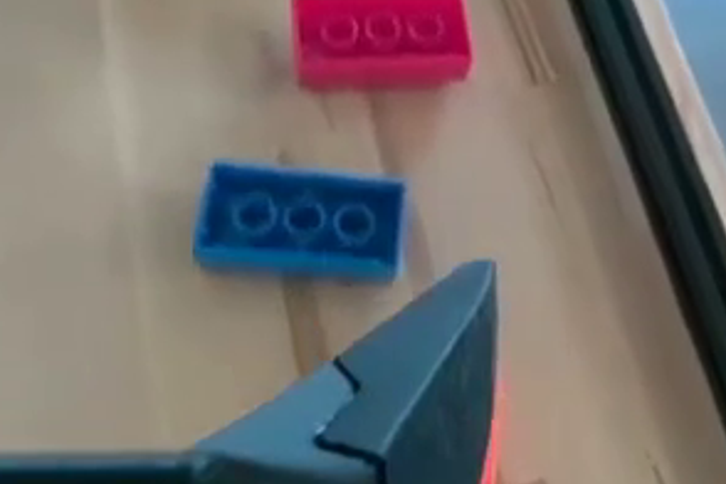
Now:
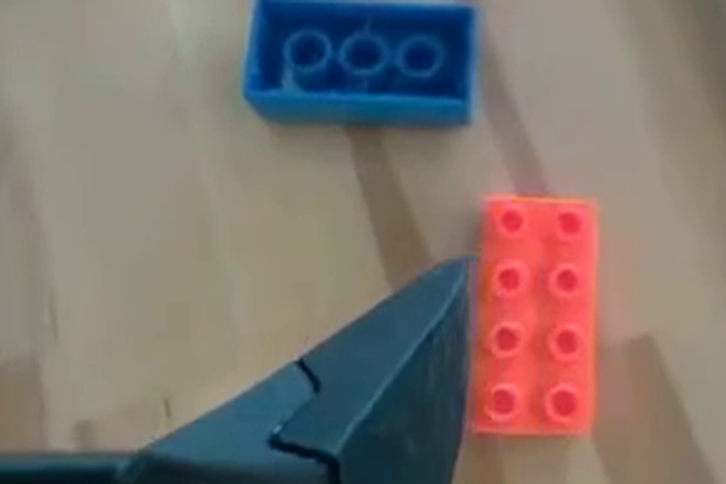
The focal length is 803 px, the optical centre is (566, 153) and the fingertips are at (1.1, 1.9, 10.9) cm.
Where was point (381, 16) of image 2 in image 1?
[320, 184]
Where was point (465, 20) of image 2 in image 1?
[397, 194]
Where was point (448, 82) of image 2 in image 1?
[378, 247]
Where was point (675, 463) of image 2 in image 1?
out of view
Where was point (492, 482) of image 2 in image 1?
out of view
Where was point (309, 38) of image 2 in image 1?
[255, 201]
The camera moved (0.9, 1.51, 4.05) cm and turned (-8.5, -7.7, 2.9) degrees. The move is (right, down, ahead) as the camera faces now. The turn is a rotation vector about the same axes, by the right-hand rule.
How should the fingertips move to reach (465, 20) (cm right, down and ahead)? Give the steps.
Match in image 1: (397, 194)
Lens distortion: small
With the camera's turn undone = (397, 194) rotated by (8.5, 7.7, -2.9) degrees = (506, 80)
Shift in y = 80 - 20 = 60 px
Pixels from centre = 80 - 153 = -73 px
Depth = (focal length · move down - pixels from centre · move ahead) / shift = (803 · 1.51 - (-73) · 4.05) / 60 = (1212.53 - (-295.65)) / 60 = 1508.18 / 60 = 25.1 cm
Right of the camera = (x - centre x) · depth / focal length = (465 - 566) · 25.1 / 803 = -3.2 cm
Down from the camera = (y - centre y) · depth / focal length = (20 - 153) · 25.1 / 803 = -4.2 cm
Offset = (right, down, depth) - fingertips = (-3.2, -4.2, 25.1) - (1.1, 1.9, 10.9) = (-4.3, -6.1, 14.2) cm
If I closed now, would that point be between the fingertips? no
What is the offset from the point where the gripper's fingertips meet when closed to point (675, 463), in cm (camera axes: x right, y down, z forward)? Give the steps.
Match in image 1: out of view, so can't triangulate
Depth by eye ≈ 23.5 cm
Right of the camera = (x - centre x) · depth / focal length = (675 - 566) · 23.5 / 803 = 3.2 cm
Down from the camera = (y - centre y) · depth / focal length = (463 - 153) · 23.5 / 803 = 9.1 cm
Offset = (right, down, depth) - fingertips = (3.2, 9.1, 23.5) - (1.1, 1.9, 10.9) = (2.1, 7.2, 12.6) cm
If I closed now, would that point be between the fingertips? no
